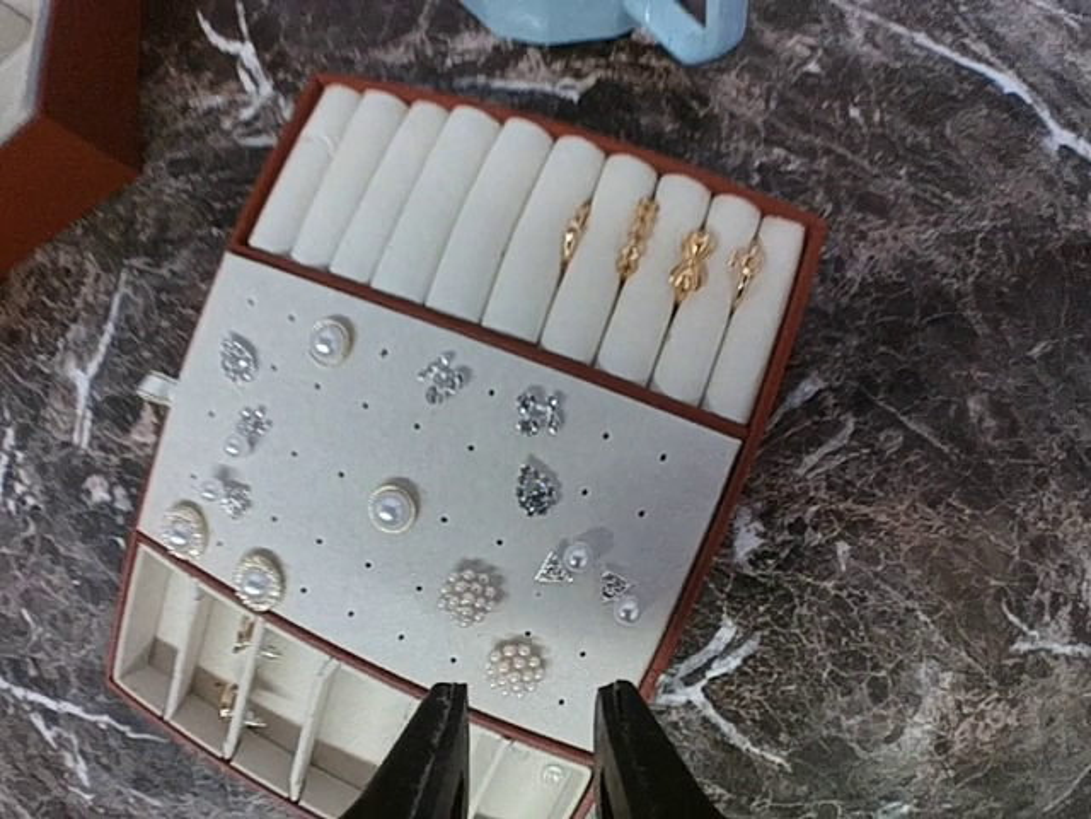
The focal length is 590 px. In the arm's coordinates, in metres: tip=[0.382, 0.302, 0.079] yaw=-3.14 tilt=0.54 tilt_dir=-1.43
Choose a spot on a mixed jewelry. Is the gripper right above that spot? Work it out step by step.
Mixed jewelry: at (394, 505)
Spot straight below the gripper: (547, 640)
Error right in the picture: about -0.037 m
Error up in the picture: about 0.033 m
Picture right, in the arm's axes = (cos(yaw), sin(yaw)) = (cos(-3.14), sin(-3.14)) = (-1.000, -0.002)
Picture up, in the arm's axes = (-sin(yaw), cos(yaw)) = (0.002, -1.000)
Move = error right * picture right + error up * picture up = -0.037 * (-1.000, -0.002) + 0.033 * (0.002, -1.000) = (0.037, -0.033) m
Goal = tip + move = (0.382, 0.302) + (0.037, -0.033) = (0.419, 0.269) m
Distance to move = sqrt(0.037^2 + (-0.033)^2) = 0.050 m
Lined up (within 0.02 m)? 0.050 >= 0.02, so no
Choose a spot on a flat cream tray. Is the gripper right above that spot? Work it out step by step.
Flat cream tray: at (674, 487)
Spot straight below the gripper: (547, 640)
Error right in the picture: about 0.030 m
Error up in the picture: about 0.037 m
Picture right, in the arm's axes = (cos(yaw), sin(yaw)) = (cos(-3.14), sin(-3.14)) = (-1.000, -0.002)
Picture up, in the arm's axes = (-sin(yaw), cos(yaw)) = (0.002, -1.000)
Move = error right * picture right + error up * picture up = 0.030 * (-1.000, -0.002) + 0.037 * (0.002, -1.000) = (-0.030, -0.037) m
Goal = tip + move = (0.382, 0.302) + (-0.030, -0.037) = (0.352, 0.265) m
Distance to move = sqrt((-0.030)^2 + (-0.037)^2) = 0.048 m
Lined up (within 0.02 m)? 0.048 >= 0.02, so no
